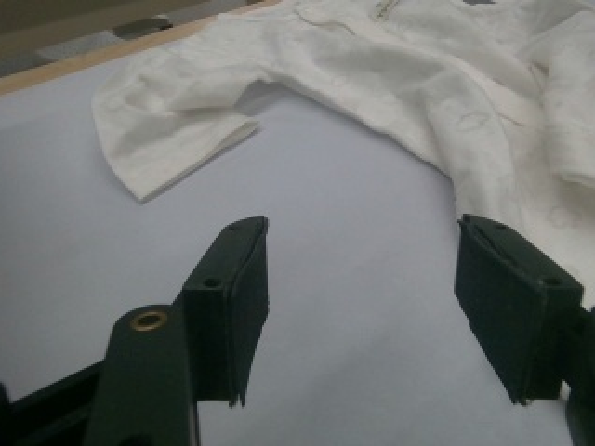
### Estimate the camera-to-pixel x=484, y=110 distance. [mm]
223

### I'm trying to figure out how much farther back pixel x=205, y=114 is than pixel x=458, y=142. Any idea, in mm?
58

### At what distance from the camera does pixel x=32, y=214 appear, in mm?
222

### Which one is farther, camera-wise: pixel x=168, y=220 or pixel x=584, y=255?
pixel x=168, y=220

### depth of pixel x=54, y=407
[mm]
64

